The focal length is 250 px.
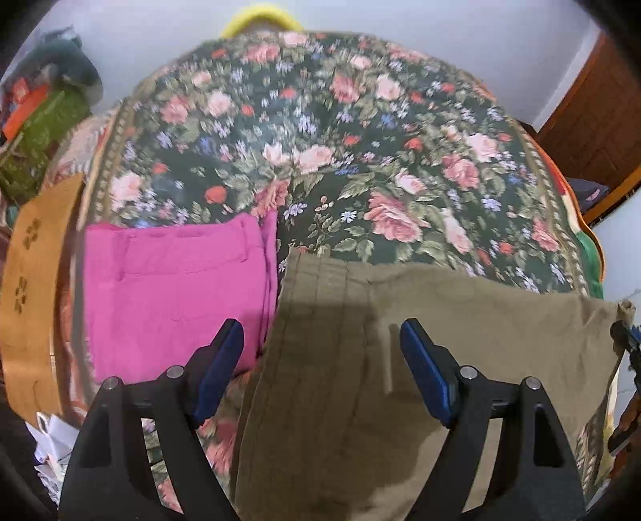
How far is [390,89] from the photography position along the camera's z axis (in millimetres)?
307

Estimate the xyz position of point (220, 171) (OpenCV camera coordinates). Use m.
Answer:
(-0.132, -0.113, 0.289)

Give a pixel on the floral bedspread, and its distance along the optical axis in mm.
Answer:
(321, 140), 311 mm

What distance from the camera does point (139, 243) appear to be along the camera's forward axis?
219mm

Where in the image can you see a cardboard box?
(36, 281)

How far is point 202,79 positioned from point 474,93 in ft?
1.47

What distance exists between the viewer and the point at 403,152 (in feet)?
0.83

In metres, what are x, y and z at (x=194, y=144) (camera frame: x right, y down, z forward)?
(-0.173, -0.156, 0.279)

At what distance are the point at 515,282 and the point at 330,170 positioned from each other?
0.25 m

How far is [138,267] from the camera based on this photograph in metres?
0.21

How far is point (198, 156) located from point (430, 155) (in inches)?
11.83

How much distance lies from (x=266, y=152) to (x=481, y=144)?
12.42 inches

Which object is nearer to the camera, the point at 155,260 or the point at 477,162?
the point at 155,260

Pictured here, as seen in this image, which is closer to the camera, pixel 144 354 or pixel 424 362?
pixel 424 362

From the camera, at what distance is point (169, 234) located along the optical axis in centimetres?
24.1

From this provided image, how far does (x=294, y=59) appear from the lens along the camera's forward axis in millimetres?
302

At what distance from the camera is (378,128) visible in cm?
30.3

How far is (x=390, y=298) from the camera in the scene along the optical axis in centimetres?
14.1

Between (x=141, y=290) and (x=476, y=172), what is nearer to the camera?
(x=141, y=290)
